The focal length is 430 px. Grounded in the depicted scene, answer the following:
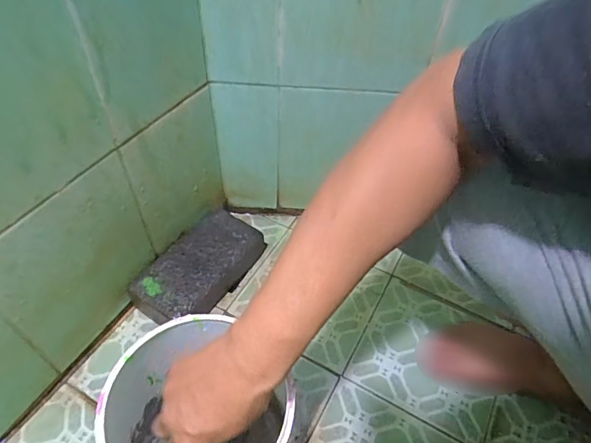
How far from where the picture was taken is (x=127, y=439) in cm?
49.0

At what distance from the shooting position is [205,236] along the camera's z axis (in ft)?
2.293

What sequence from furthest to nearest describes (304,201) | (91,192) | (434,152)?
(304,201) > (91,192) > (434,152)

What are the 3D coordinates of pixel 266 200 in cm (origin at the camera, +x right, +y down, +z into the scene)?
(-5.4, -3.8, 78.7)

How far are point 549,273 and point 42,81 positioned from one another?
0.477m

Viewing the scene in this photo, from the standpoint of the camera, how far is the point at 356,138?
0.669 m

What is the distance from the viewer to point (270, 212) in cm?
81.6

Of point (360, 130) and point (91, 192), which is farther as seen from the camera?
point (360, 130)

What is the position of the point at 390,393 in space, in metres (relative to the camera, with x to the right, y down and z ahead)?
(0.134, 0.244, 0.608)

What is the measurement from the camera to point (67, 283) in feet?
1.736

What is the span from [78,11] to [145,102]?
0.133 metres

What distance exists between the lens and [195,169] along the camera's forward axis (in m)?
0.678

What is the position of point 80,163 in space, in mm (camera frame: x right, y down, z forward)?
(-245, -65, 487)

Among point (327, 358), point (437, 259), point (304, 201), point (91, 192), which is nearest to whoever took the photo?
point (437, 259)

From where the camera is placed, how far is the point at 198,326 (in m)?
0.475

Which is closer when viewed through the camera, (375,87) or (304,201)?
(375,87)

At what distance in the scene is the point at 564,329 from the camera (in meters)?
0.362

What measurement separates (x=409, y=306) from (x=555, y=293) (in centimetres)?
36.6

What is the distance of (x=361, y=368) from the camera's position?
24.82 inches

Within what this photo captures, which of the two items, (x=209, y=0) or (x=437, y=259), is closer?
(x=437, y=259)

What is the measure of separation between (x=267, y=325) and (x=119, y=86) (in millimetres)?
333

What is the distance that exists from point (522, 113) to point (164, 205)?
0.515m

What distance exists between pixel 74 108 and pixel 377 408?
1.738 feet
